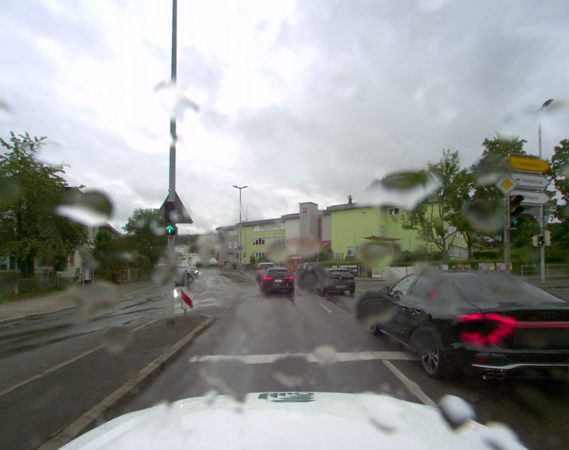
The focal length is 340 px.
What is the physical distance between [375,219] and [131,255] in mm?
35847

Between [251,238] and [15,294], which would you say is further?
[251,238]

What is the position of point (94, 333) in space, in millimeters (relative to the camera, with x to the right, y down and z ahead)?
(-4611, 2593, 7950)

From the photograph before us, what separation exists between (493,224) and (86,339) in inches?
1560

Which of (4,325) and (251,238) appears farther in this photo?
(251,238)

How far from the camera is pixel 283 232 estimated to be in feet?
237

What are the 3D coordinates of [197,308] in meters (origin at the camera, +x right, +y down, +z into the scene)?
(-2.41, 2.30, 9.20)

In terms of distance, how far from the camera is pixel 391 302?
6.18 meters

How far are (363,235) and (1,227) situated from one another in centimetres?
4541

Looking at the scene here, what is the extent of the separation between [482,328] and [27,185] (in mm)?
27978

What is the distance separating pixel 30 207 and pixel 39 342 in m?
24.6

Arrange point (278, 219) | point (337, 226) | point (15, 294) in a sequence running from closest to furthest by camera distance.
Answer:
point (15, 294)
point (337, 226)
point (278, 219)

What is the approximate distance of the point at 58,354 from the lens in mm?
5946

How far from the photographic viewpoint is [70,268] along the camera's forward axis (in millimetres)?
32200

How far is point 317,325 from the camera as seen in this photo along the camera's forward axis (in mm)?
8415

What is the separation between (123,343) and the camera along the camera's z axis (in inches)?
243

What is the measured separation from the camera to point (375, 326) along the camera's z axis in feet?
23.1

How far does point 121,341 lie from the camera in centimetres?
636

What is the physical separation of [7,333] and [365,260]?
3961 centimetres

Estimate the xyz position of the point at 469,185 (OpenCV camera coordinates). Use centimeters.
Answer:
(1974, -403, 3725)

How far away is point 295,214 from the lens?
66683mm

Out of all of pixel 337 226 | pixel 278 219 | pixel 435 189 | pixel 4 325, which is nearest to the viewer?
pixel 4 325
